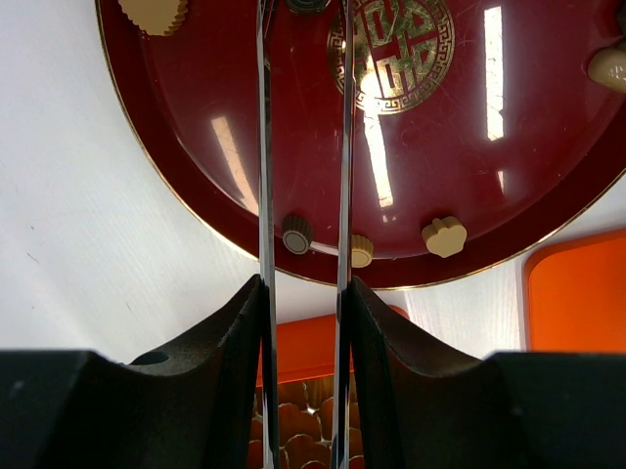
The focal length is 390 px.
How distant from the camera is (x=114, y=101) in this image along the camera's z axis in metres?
0.236

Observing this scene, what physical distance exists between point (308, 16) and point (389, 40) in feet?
0.151

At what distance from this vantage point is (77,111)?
0.240 meters

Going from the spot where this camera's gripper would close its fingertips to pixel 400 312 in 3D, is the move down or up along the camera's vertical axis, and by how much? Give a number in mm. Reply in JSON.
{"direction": "down", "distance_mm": 42}

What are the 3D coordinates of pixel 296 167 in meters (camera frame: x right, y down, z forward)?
(-0.011, -0.045, 0.250)

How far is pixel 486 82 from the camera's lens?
21.8 cm

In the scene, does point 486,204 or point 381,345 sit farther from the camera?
point 486,204

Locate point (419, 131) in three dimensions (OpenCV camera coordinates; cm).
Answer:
(6.4, -6.4, 23.4)

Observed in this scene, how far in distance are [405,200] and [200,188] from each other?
0.445 ft

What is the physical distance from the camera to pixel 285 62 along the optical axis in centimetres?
21.8

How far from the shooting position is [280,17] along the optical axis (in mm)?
206

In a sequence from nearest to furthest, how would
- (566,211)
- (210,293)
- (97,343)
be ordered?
(566,211)
(210,293)
(97,343)

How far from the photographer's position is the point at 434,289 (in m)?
0.299

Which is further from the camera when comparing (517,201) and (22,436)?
(517,201)

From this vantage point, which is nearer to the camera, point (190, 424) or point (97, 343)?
point (190, 424)

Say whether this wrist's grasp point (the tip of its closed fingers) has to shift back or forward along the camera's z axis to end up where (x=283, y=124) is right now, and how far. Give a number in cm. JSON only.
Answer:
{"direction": "forward", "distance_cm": 8.6}

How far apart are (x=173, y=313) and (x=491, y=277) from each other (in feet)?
0.846

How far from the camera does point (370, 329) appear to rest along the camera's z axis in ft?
0.312

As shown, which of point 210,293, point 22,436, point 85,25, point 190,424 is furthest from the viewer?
point 210,293

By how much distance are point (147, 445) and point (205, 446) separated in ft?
0.074

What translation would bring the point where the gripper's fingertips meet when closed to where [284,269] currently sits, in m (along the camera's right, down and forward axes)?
(-0.017, 0.004, 0.112)

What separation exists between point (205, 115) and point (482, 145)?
0.172 metres

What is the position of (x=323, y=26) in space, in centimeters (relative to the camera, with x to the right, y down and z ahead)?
(0.5, -11.4, 20.8)

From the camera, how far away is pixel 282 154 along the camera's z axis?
0.245 m

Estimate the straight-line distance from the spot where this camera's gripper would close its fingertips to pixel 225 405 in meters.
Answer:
0.082

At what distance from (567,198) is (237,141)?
0.211 metres

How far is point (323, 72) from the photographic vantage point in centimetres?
22.0
